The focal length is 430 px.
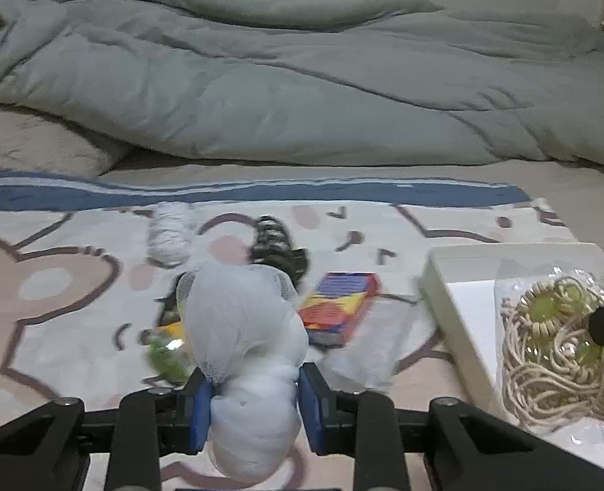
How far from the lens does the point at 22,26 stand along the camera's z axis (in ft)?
1.557

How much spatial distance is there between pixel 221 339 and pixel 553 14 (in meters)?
1.353

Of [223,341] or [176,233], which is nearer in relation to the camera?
[223,341]

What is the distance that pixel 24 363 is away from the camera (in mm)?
330

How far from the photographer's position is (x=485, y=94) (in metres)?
0.744

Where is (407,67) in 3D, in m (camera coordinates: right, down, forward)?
(0.204, -0.336, 0.744)

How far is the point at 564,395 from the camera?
0.173m

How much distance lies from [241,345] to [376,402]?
5.3 centimetres

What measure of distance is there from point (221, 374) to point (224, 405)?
10 millimetres

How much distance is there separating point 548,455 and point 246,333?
0.096 m

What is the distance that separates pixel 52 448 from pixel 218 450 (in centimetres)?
7.1

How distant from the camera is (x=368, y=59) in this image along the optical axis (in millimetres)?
741

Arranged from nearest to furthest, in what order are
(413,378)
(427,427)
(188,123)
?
1. (427,427)
2. (413,378)
3. (188,123)

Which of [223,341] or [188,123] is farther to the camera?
[188,123]

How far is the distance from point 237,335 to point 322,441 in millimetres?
48

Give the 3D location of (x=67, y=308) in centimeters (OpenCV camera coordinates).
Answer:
(-24.2, 6.3, 39.3)

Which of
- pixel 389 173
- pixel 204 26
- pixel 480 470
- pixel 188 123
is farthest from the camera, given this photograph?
pixel 204 26

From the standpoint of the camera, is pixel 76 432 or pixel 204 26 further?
pixel 204 26

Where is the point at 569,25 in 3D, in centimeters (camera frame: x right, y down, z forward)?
(82.4, -67.0, 97.7)

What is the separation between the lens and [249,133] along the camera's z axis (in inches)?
25.96

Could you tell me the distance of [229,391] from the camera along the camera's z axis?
0.129 m

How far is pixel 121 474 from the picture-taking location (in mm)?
61

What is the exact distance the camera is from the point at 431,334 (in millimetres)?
418
